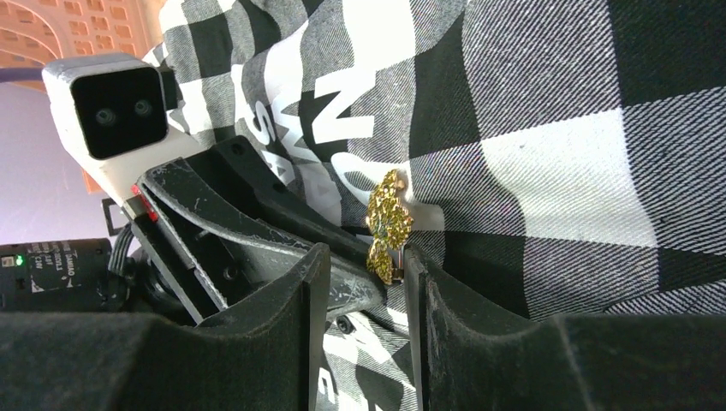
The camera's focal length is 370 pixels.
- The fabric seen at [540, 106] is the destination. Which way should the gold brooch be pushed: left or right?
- Right.
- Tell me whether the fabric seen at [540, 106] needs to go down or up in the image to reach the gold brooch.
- Down.
